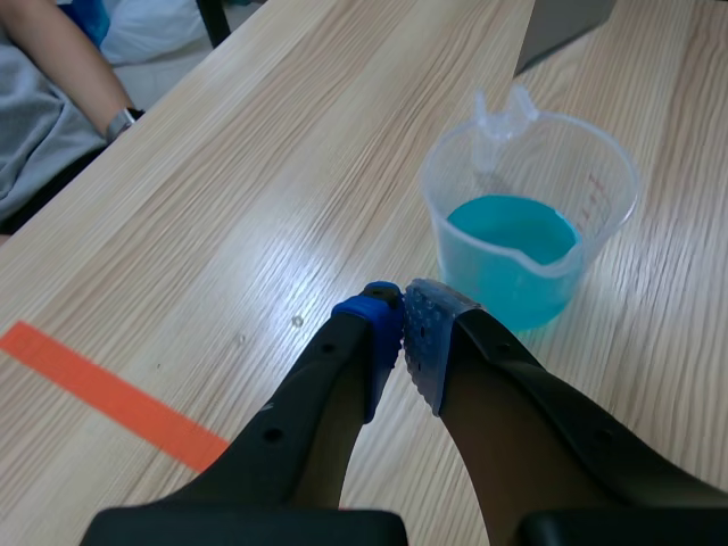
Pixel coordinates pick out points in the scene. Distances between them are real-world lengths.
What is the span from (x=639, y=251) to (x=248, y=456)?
293 mm

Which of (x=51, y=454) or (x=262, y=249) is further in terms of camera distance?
(x=262, y=249)

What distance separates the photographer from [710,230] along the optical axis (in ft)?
0.939

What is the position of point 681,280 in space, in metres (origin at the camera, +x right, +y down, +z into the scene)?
(0.191, -0.001, 0.269)

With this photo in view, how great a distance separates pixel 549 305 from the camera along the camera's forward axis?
0.233 metres

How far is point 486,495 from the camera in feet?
0.308

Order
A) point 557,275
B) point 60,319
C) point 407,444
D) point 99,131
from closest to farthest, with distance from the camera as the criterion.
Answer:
point 557,275, point 407,444, point 60,319, point 99,131

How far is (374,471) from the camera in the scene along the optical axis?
22.7 cm

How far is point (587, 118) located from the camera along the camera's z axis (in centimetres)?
34.8

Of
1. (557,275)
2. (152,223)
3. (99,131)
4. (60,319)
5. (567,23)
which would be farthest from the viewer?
(99,131)

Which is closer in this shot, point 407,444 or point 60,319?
point 407,444

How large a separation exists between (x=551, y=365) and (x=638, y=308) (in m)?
0.067

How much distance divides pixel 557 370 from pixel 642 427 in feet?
0.157

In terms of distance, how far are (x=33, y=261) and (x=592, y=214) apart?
364mm

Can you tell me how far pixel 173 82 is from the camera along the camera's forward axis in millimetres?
1775

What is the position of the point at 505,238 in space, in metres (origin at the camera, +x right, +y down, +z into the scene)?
(0.080, -0.026, 0.261)

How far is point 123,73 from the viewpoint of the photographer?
183.6 centimetres

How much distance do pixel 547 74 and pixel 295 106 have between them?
0.218 m

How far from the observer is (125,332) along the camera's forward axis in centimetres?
28.0

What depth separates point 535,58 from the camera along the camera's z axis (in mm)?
394

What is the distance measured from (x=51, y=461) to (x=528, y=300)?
26.8 centimetres

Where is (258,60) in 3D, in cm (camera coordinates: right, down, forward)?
(-10.4, -21.1, 42.3)
